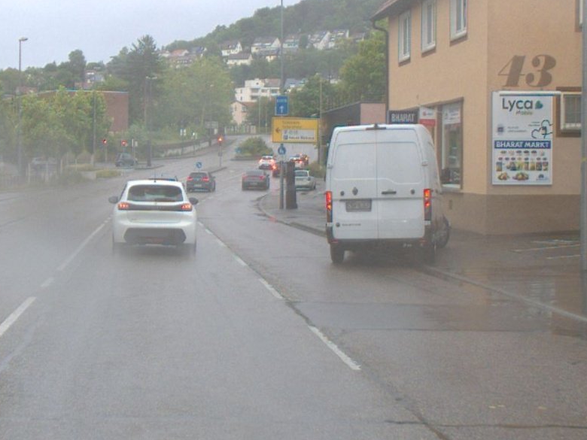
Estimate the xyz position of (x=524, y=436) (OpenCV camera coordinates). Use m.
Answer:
(1.41, 1.26, 7.67)

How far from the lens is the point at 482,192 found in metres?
31.5

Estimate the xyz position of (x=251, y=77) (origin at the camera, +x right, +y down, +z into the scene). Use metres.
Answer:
(-2.03, -6.59, 59.06)

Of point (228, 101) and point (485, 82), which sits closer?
point (485, 82)

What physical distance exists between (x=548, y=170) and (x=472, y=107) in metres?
2.66

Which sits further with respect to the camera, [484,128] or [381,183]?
[484,128]

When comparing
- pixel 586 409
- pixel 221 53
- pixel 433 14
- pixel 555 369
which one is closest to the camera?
pixel 586 409

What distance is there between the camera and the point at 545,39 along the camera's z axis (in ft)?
101

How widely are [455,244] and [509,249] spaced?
2008 mm

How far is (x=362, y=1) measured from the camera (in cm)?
5851

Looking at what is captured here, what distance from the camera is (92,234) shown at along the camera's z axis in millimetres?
30135

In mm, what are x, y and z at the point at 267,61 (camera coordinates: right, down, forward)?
(-1268, -7365, 59099)

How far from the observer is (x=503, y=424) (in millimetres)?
7909

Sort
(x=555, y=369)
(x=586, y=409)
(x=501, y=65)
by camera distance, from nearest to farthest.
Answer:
(x=586, y=409) < (x=555, y=369) < (x=501, y=65)

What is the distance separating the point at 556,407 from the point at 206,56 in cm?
5135

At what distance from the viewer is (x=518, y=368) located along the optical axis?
1033 centimetres

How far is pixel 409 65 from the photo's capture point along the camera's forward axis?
132 feet

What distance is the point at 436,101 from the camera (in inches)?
1415

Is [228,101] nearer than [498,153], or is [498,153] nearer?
[498,153]

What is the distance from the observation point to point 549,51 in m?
30.9

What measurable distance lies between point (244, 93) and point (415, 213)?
37.5 metres

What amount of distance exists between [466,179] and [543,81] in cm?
342

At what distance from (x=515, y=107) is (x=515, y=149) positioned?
3.29 ft
